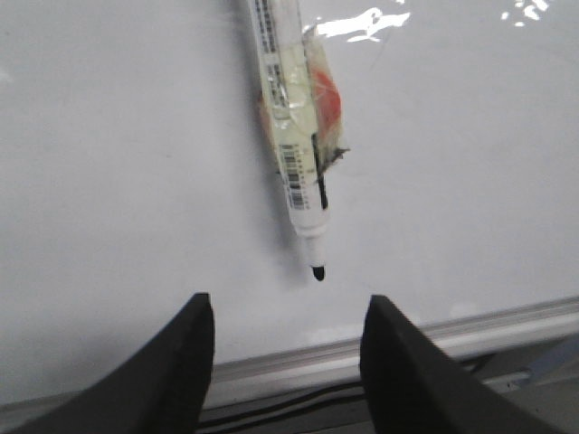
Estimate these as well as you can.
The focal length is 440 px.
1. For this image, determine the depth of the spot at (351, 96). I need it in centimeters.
16.9 cm.
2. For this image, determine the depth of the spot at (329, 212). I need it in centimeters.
16.6 cm.
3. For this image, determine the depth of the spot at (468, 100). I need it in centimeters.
17.8 cm.
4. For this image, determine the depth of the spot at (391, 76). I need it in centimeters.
16.9 cm.
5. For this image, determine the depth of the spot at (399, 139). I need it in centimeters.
17.8 cm.
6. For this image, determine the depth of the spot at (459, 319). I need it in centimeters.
21.3 cm.
